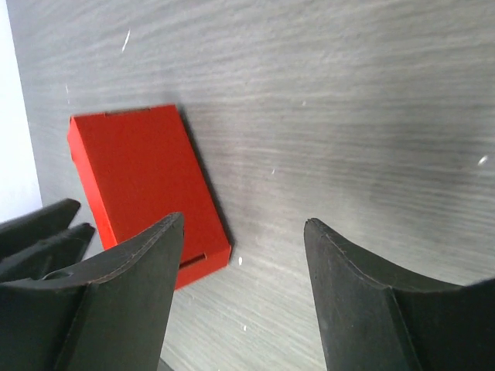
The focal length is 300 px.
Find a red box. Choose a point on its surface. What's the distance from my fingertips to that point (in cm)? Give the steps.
Where the fingertips would meet: at (242, 221), depth ≈ 14.9 cm
Red box: at (134, 158), depth ≈ 21.8 cm
Ahead = object depth − fingertip depth = 21.8 − 14.9 = 6.9 cm
Right of the fingertips ≈ -7.9 cm
Down from the fingertips ≈ -3.7 cm
Total distance = √(ahead² + right² + down²) = √(6.9² + (-7.9)² + (-3.7)²) = 11.1 cm
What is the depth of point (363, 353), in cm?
7.7
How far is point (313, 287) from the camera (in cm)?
13.0
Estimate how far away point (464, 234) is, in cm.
13.7
